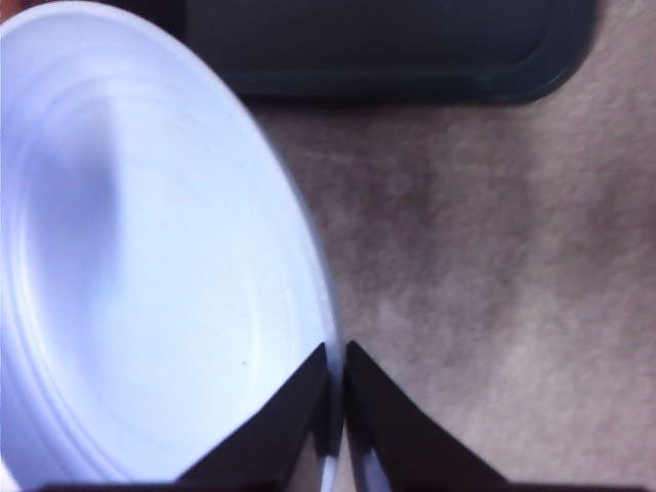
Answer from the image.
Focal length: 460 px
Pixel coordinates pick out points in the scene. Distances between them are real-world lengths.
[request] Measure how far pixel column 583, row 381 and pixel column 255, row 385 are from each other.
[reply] 4 inches
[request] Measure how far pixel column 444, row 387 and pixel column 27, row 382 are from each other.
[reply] 7 inches
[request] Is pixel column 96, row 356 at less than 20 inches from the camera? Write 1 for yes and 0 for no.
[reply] 1
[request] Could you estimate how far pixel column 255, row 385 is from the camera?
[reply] 6 inches
